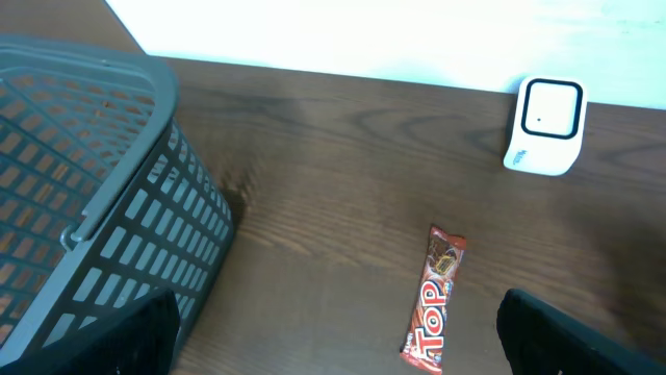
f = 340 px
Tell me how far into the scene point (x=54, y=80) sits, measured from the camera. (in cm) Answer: 38.1 cm.
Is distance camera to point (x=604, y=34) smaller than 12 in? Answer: No.
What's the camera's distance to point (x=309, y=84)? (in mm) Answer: 652 mm.
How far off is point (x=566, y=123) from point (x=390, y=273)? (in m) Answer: 0.319 m.
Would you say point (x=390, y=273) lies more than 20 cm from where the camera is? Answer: Yes.
